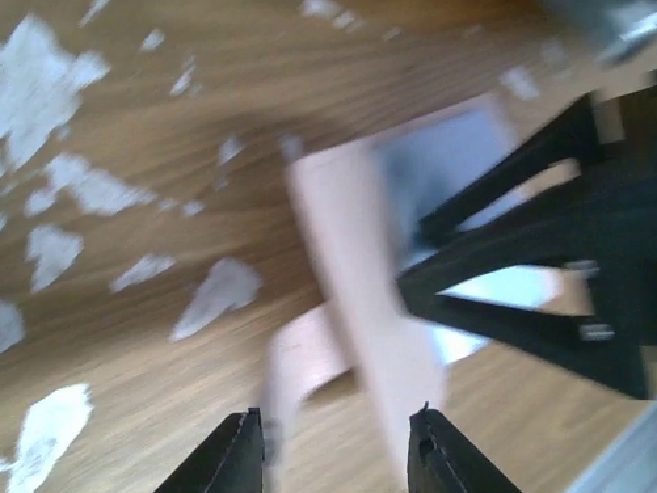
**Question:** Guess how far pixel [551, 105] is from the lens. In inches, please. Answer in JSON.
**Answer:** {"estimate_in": 10.7}

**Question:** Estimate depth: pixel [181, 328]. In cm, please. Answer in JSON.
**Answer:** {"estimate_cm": 16.9}

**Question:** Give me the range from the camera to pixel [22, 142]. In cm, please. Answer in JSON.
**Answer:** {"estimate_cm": 14.9}

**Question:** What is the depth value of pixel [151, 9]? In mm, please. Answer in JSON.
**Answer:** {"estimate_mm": 169}

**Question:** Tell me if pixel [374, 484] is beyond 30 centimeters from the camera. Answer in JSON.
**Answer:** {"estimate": false}

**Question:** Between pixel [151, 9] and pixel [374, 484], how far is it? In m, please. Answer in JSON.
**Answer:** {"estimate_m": 0.193}

